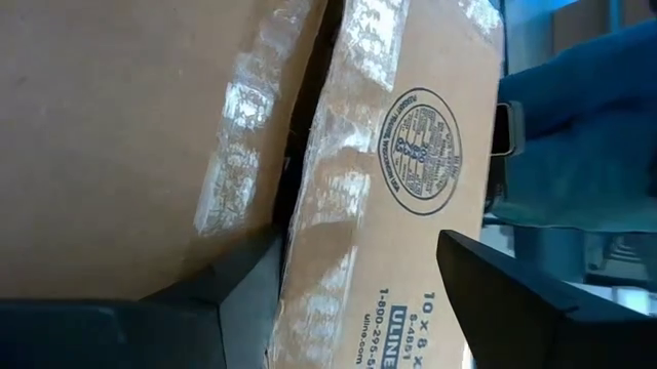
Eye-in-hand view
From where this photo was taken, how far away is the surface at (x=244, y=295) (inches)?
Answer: 3
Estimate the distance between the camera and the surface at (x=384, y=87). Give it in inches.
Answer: 5
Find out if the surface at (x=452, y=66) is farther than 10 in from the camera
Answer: no
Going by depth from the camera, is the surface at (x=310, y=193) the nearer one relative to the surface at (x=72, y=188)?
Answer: no
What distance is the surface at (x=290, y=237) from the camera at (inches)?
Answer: 4
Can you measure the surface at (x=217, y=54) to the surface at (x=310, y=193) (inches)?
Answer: 2
